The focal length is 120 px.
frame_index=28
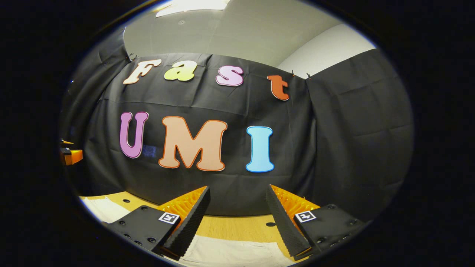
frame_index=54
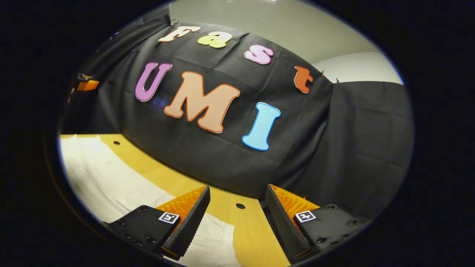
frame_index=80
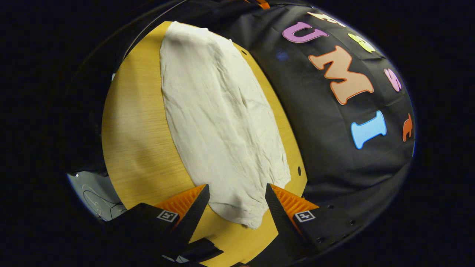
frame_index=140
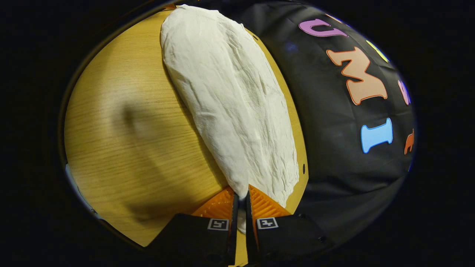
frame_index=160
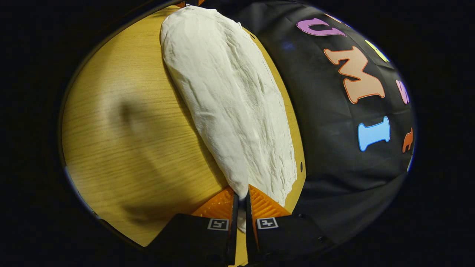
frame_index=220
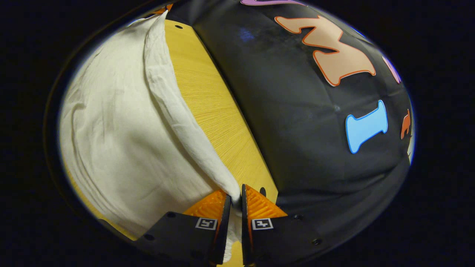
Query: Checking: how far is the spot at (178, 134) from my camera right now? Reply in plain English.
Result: Measured from the camera, the spot at (178, 134) is 11.4 cm away.
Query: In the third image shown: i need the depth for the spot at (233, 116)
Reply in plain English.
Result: Looking through the camera, the spot at (233, 116) is about 27.5 cm away.
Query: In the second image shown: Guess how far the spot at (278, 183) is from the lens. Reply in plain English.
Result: The spot at (278, 183) sits 76.7 cm from the camera.
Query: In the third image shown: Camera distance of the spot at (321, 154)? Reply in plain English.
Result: The depth of the spot at (321, 154) is 60.0 cm.
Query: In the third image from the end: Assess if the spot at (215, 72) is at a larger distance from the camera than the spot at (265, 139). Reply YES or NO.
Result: NO.
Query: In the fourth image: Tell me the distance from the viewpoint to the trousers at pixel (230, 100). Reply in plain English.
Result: The z-distance from the camera to the trousers at pixel (230, 100) is 15.2 cm.
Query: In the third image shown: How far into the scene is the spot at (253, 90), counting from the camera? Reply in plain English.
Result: The distance between the camera and the spot at (253, 90) comes out to 40.7 cm.
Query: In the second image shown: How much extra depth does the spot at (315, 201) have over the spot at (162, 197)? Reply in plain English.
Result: Relative to the spot at (162, 197), the spot at (315, 201) is further back by 25.5 cm.
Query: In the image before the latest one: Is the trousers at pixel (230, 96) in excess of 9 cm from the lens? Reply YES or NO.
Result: YES.
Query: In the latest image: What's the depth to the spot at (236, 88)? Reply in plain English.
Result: The estimated depth of the spot at (236, 88) from the camera is 40.7 cm.
